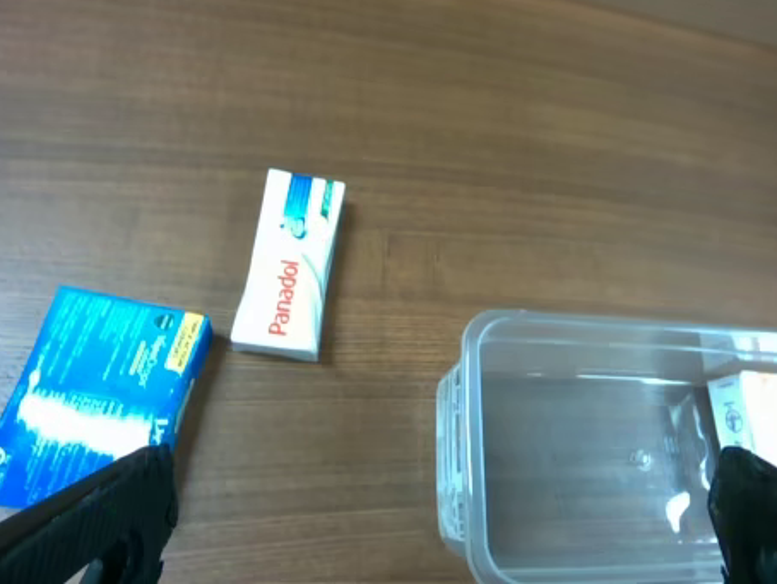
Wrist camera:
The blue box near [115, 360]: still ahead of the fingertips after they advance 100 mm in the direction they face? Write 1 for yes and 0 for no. 1
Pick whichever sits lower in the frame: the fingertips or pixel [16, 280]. The fingertips.
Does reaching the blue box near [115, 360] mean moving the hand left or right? Left.
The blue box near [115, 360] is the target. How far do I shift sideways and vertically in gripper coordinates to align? 173 mm to the left, 94 mm down.
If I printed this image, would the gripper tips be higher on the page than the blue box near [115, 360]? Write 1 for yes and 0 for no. 0.
